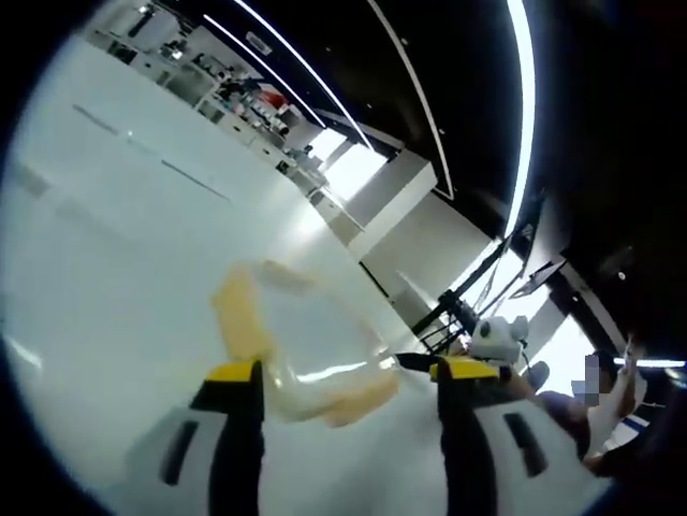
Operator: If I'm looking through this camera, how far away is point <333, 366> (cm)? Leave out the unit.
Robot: 19
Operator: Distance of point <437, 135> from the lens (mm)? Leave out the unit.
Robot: 3090
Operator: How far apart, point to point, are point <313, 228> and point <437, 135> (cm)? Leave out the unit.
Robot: 351
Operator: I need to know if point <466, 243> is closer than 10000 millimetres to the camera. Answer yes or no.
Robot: yes
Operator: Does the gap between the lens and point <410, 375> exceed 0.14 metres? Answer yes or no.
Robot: yes
